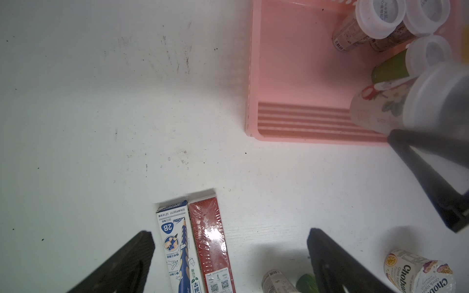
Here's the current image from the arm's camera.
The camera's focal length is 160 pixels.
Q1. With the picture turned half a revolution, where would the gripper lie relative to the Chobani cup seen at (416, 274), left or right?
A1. Right.

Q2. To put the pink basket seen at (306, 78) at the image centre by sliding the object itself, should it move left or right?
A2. Left.

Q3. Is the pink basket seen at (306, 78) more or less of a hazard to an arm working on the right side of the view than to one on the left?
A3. More.

